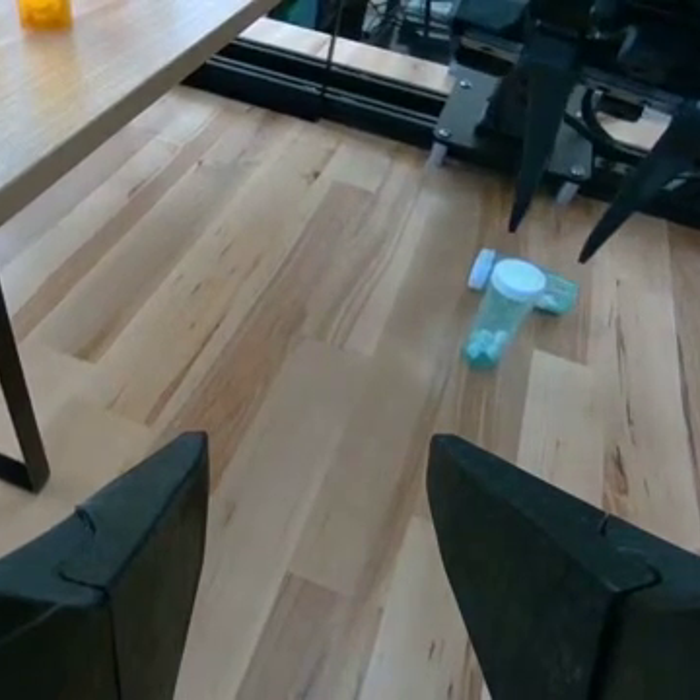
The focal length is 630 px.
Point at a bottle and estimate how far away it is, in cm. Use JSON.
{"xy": [516, 280], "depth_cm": 32.9}
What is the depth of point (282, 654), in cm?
24.8
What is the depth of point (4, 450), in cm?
29.7
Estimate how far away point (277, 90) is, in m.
0.549
